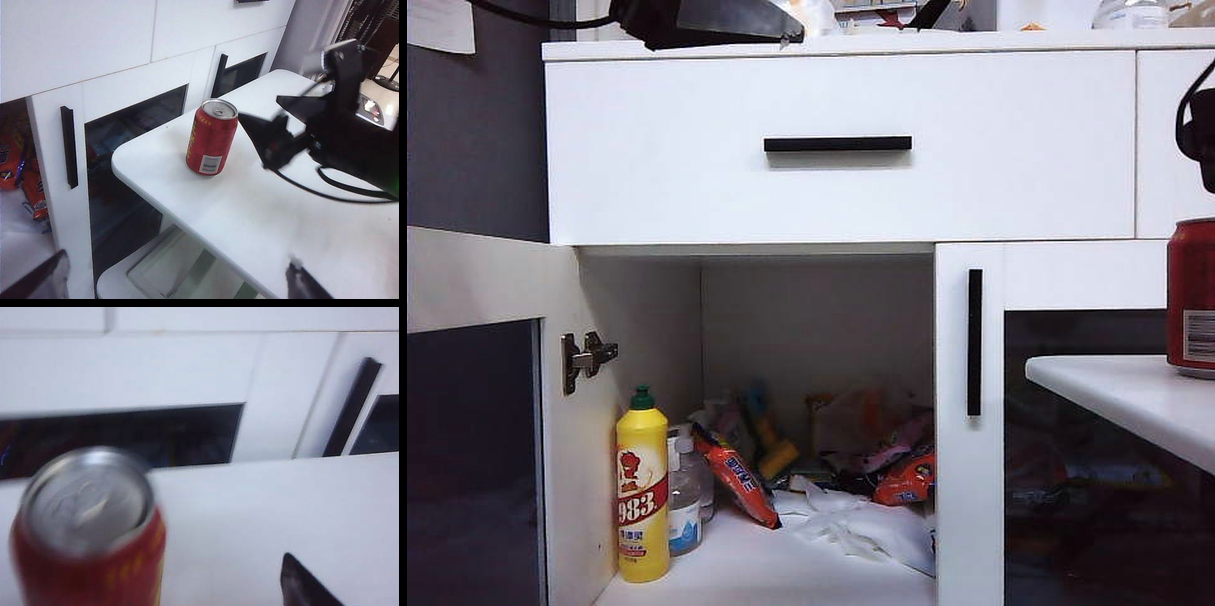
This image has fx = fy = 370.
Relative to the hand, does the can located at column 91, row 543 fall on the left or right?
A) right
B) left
B) left
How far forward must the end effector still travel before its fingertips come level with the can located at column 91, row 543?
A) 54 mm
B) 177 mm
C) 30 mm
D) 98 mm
C) 30 mm
